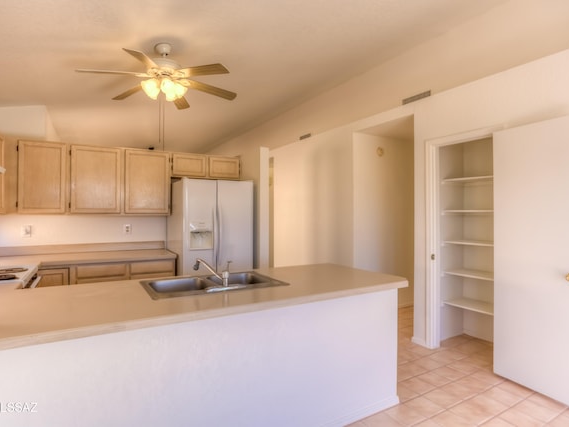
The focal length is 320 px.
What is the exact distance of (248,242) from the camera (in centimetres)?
375

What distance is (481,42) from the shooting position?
2940mm

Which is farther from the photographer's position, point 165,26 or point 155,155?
point 155,155

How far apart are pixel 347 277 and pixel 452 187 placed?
1.89 m

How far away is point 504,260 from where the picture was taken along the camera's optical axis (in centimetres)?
258

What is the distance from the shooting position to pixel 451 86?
3154 mm

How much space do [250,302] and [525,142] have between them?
89.6 inches

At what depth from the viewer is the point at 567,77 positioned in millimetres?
2305

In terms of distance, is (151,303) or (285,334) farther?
(285,334)

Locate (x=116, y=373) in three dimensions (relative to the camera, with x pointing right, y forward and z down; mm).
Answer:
(-736, 1389, 700)

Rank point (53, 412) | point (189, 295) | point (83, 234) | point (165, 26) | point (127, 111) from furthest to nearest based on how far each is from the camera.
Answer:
point (127, 111), point (83, 234), point (165, 26), point (189, 295), point (53, 412)

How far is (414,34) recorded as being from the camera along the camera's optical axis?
315cm

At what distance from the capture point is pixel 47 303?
1.52m

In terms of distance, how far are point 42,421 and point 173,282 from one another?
37.9 inches

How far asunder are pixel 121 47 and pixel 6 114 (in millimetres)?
1883

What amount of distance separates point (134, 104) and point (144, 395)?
148 inches

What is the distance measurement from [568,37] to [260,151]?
9.12ft

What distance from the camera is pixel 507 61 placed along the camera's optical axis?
2.78 metres

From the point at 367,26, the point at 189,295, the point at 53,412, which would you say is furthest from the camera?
the point at 367,26

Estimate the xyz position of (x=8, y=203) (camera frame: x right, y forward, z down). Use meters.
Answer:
(-2.74, 3.11, -0.10)

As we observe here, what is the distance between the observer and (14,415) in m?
1.22

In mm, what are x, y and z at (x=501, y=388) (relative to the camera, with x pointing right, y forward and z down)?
(1621, 2508, 1311)

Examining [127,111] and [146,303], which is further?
[127,111]
